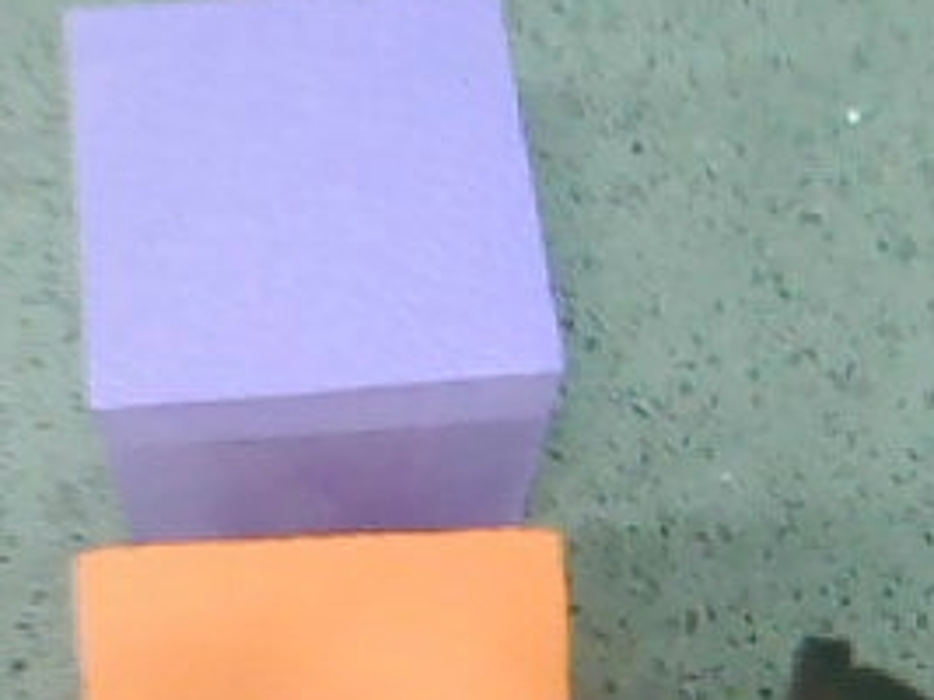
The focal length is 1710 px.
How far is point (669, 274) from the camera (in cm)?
28.8
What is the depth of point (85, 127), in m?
0.231
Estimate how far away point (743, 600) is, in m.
0.265
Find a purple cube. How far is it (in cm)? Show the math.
Pixel: (320, 309)
Opposite edges: (85, 281), (542, 248)
Span in pixels = sqrt((542 - 85)^2 + (281 - 248)^2) = 458 px
True span: about 5.9 cm
Distance = focal length * true span / span in pixels = 1710 * 5.9 / 458 = 22.0 cm
